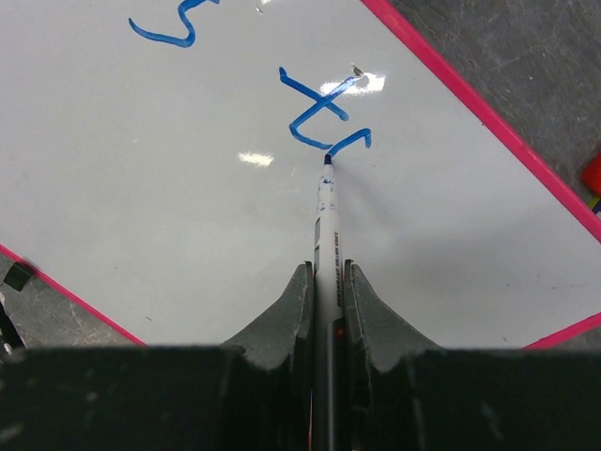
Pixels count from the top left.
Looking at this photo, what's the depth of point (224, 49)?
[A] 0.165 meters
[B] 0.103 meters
[A] 0.165 meters
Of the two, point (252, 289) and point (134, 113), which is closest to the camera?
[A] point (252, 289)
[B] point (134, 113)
[B] point (134, 113)
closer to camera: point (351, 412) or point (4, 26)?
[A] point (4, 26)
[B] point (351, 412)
[B] point (351, 412)
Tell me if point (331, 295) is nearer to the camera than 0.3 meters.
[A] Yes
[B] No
[A] Yes
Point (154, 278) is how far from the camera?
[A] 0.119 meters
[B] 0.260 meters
[B] 0.260 meters
